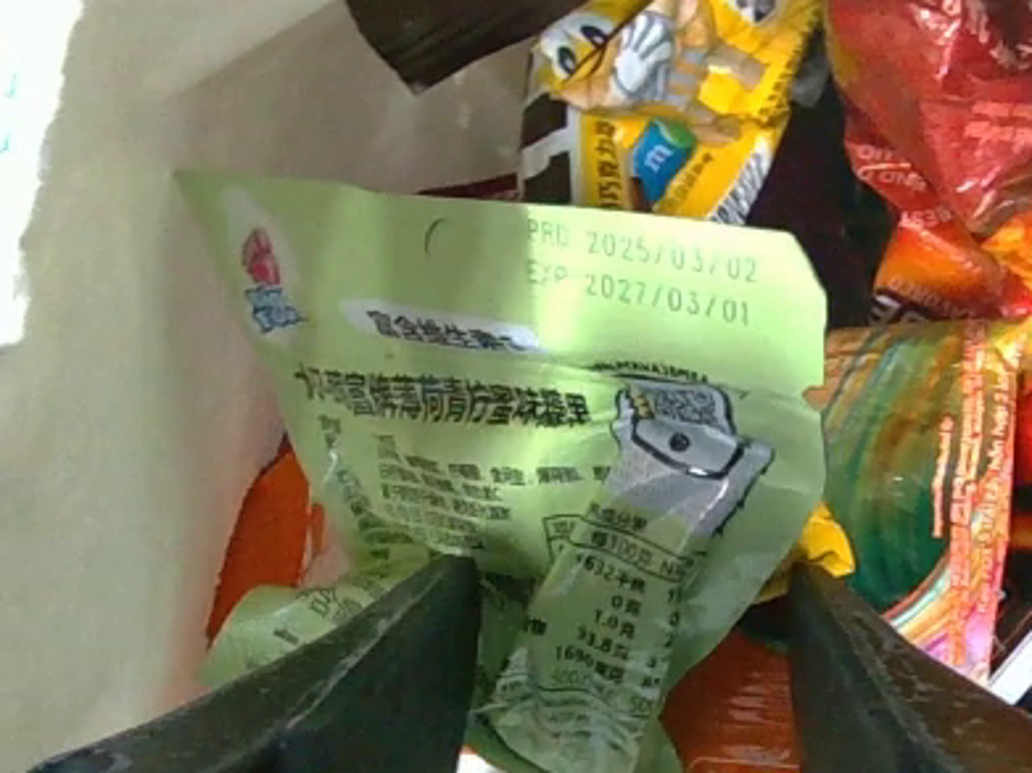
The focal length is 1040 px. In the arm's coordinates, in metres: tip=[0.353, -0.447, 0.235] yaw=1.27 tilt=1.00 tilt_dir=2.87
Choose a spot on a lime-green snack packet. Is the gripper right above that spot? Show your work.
Lime-green snack packet: at (550, 394)
Going straight down, the gripper lands at: (681, 591)
Error right in the picture ≈ -0.015 m
Error up in the picture ≈ 0.025 m
Picture right, in the arm's axes = (cos(yaw), sin(yaw)) = (cos(1.27), sin(1.27)) = (0.296, 0.955)
Picture up, in the arm's axes = (-sin(yaw), cos(yaw)) = (-0.955, 0.296)
Move = error right × picture right + error up × picture up = -0.015 × (0.296, 0.955) + 0.025 × (-0.955, 0.296) = (-0.028, -0.007) m
New position = tip + move = (0.353, -0.447) + (-0.028, -0.007) = (0.325, -0.454) m
Length of the move = √((-0.028)² + (-0.007)²) = 0.029 m
Lined up (within 0.02 m)? 0.029 ≥ 0.02, so no
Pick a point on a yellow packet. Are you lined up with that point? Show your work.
Yellow packet: at (661, 91)
Going straight down, the gripper lands at: (681, 591)
Error right in the picture ≈ -0.003 m
Error up in the picture ≈ 0.074 m
Picture right, in the arm's axes = (cos(yaw), sin(yaw)) = (cos(1.27), sin(1.27)) = (0.296, 0.955)
Picture up, in the arm's axes = (-sin(yaw), cos(yaw)) = (-0.955, 0.296)
Move = error right × picture right + error up × picture up = -0.003 × (0.296, 0.955) + 0.074 × (-0.955, 0.296) = (-0.072, 0.019) m
New position = tip + move = (0.353, -0.447) + (-0.072, 0.019) = (0.281, -0.428) m
Length of the move = √((-0.072)² + 0.019²) = 0.074 m
Lined up (within 0.02 m)? 0.074 ≥ 0.02, so no
